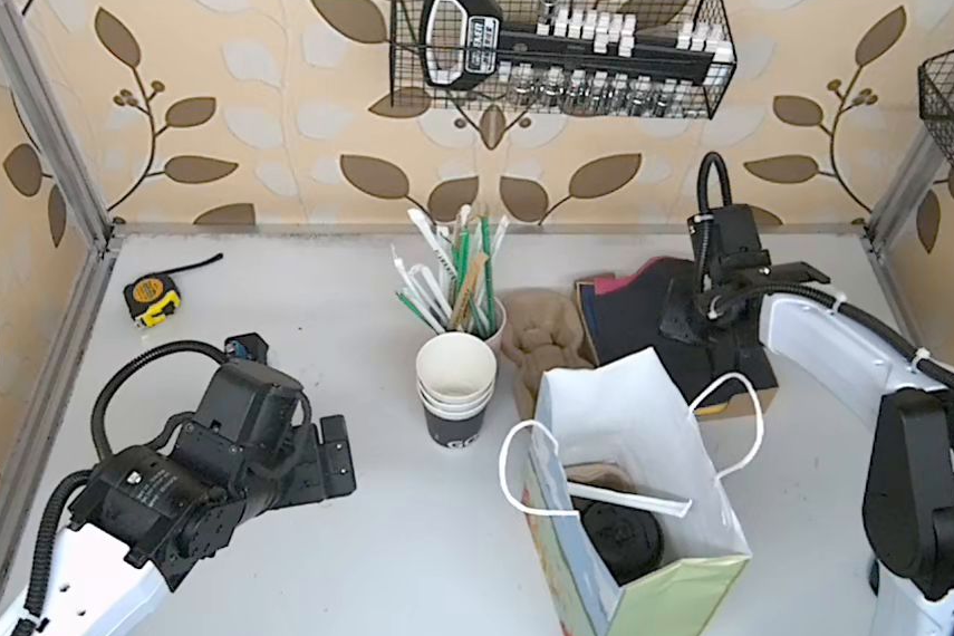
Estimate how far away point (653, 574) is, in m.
0.633
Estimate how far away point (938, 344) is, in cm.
115.1
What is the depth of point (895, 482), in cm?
54.1
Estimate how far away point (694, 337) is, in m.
0.906
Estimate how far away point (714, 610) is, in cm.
72.6
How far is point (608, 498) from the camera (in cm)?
79.9
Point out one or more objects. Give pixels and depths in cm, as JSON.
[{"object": "pink cup with straws", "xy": [463, 296], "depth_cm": 93.1}]
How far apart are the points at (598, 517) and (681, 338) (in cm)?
23.2
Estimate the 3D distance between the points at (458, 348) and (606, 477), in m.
0.216
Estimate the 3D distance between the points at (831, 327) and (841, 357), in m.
0.036
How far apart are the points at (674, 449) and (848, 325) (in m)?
0.195
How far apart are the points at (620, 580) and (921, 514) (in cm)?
21.1
